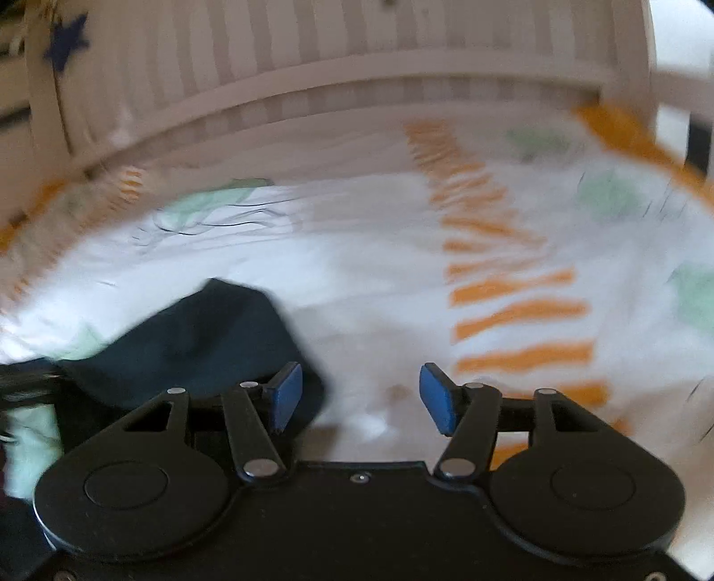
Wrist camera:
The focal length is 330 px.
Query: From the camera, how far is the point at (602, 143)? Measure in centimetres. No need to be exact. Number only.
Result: 48
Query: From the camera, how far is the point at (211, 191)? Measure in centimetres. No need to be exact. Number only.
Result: 54
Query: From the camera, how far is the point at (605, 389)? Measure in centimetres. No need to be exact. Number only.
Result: 15
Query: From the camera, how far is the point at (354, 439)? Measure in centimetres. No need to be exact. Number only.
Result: 16
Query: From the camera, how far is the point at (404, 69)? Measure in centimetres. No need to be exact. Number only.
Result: 64
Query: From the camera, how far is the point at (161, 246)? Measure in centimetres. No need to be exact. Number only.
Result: 40
